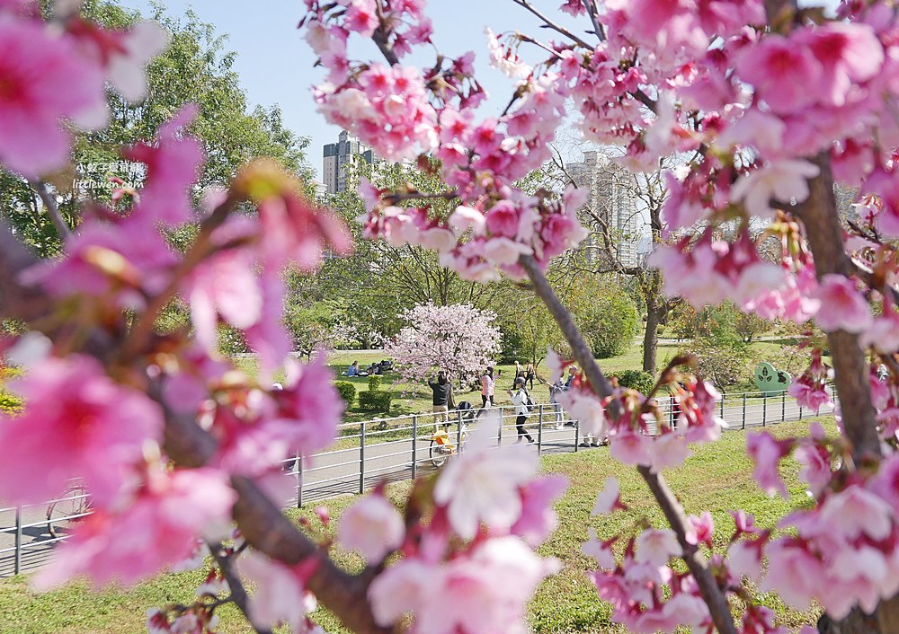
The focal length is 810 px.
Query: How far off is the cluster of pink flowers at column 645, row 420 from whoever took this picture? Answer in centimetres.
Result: ~74.4 cm
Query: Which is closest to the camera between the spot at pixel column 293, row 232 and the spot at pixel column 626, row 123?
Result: The spot at pixel column 293, row 232
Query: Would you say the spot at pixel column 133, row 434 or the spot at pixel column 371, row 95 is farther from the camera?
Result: The spot at pixel column 371, row 95
